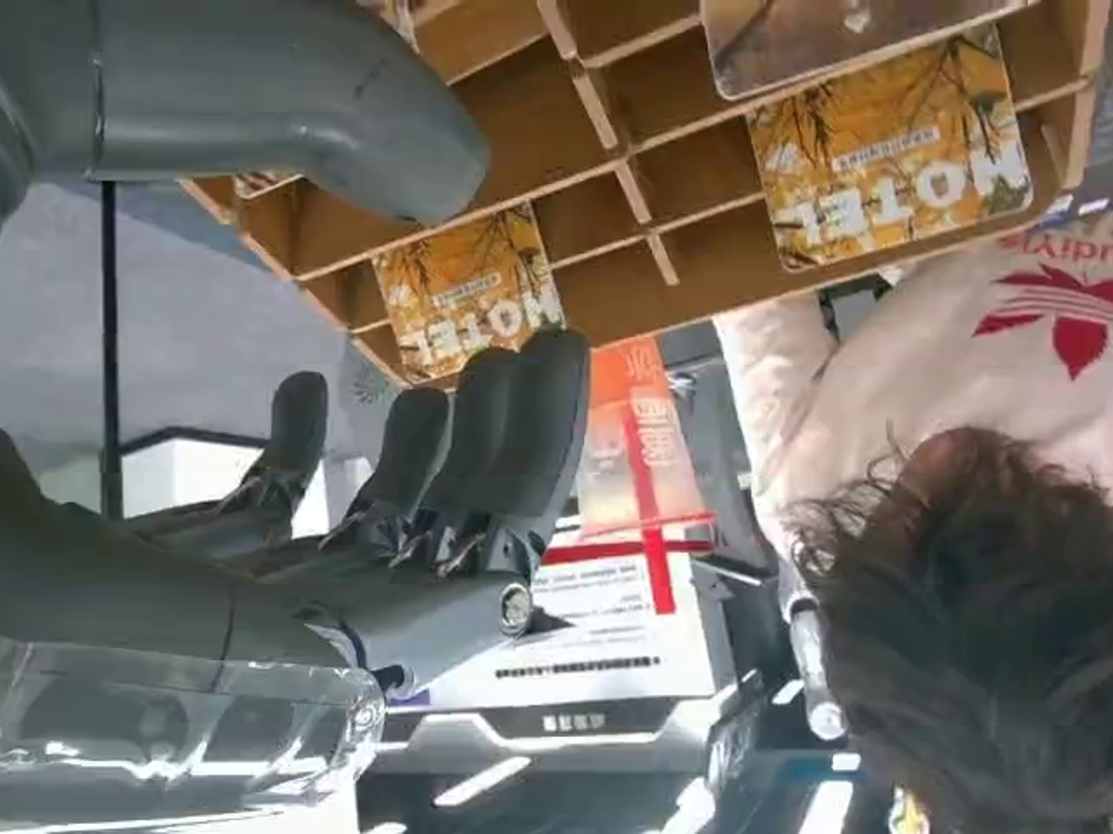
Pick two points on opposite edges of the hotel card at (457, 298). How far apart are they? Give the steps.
Real span: about 5.4 cm
Opposite edges: (390, 321), (550, 267)
Span in pixels = sqrt((550 - 390)^2 + (321 - 267)^2) = 169 px
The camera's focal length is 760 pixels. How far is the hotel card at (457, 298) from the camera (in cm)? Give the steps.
Depth = focal length * real span / span in pixels = 760 * 5.4 / 169 = 24.3 cm
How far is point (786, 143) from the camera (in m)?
0.189
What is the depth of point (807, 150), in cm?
18.7
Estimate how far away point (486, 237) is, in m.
0.222
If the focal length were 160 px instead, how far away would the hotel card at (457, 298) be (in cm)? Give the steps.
Depth = focal length * real span / span in pixels = 160 * 5.4 / 169 = 5.1 cm
